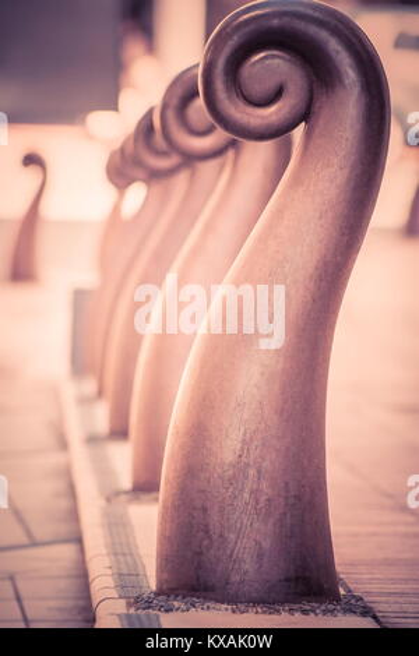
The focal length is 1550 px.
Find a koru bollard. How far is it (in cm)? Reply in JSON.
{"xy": [197, 270], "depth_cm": 333.7}
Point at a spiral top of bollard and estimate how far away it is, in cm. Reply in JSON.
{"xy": [189, 120], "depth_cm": 319.7}
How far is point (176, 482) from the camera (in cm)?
269.2
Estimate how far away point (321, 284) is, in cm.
264.4
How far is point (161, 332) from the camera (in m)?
3.384
